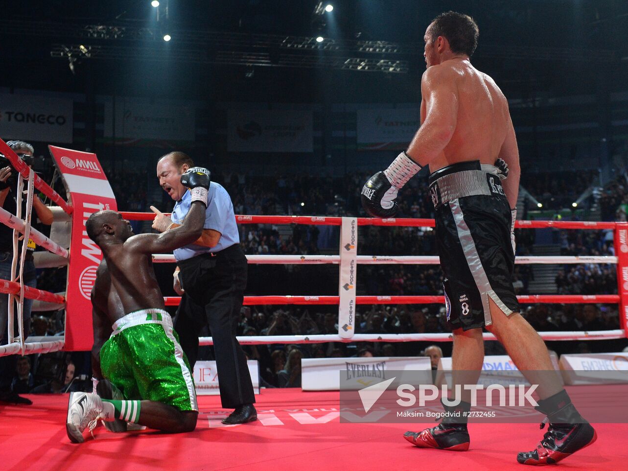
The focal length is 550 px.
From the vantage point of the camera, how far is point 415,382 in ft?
11.2

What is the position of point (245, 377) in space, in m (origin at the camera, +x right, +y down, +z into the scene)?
(-0.28, 0.59, 2.28)

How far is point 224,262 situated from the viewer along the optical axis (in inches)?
94.6

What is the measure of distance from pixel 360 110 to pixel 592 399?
1326cm

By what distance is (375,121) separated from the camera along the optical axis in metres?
15.2

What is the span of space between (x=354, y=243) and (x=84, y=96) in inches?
517

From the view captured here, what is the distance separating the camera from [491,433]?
193 cm

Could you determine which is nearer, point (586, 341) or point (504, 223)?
point (504, 223)

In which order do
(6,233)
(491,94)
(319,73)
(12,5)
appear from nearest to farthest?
(491,94), (6,233), (12,5), (319,73)

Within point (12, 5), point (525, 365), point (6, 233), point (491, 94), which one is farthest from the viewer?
point (12, 5)

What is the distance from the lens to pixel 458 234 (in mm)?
1729

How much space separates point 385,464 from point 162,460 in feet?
2.05

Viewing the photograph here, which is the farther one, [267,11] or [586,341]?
[267,11]

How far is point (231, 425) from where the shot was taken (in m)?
2.15

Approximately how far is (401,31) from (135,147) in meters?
7.51

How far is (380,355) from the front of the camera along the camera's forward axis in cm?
582

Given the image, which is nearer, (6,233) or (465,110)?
(465,110)

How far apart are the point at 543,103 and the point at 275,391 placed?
14.7 metres

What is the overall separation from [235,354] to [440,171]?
44.4 inches

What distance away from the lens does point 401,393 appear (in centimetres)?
306

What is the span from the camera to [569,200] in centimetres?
1381

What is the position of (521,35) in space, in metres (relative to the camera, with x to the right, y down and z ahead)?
(4.69, -4.50, 12.40)

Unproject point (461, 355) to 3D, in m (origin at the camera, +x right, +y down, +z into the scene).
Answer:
(0.49, 0.40, 1.83)
